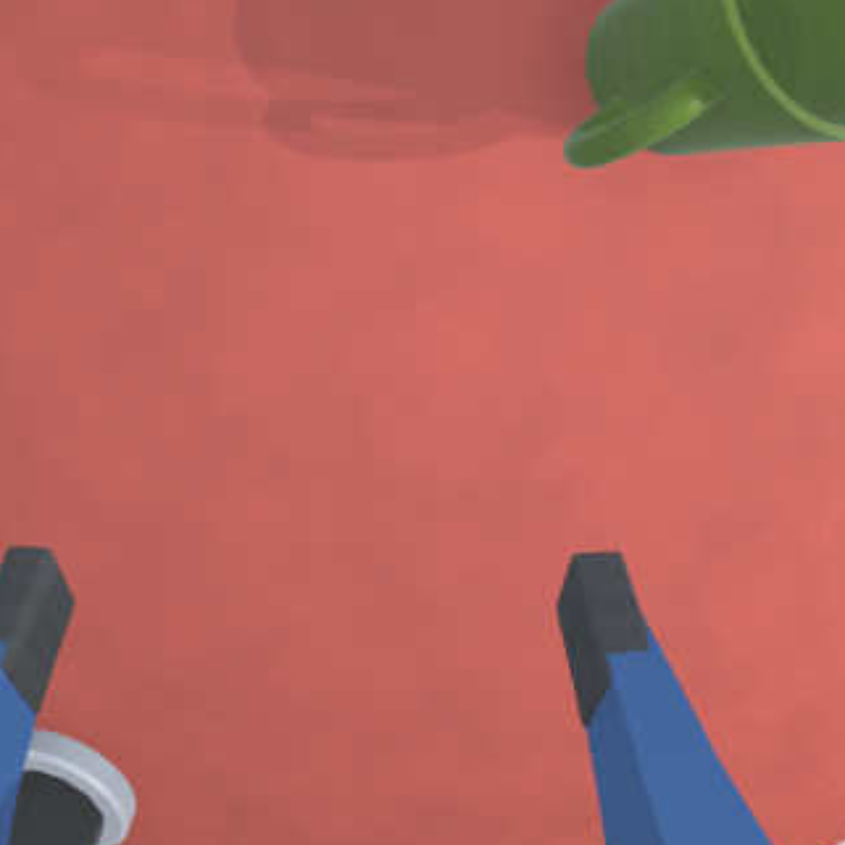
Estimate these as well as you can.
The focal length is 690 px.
Between the point at (812, 743) and the mug, my fingertips are closest to the mug.
The left-right offset of the point at (101, 538) with respect to the end effector is 10.9 cm left.
Along the tool axis, the point at (101, 538) sits beyond the tool tip by 12.7 cm.
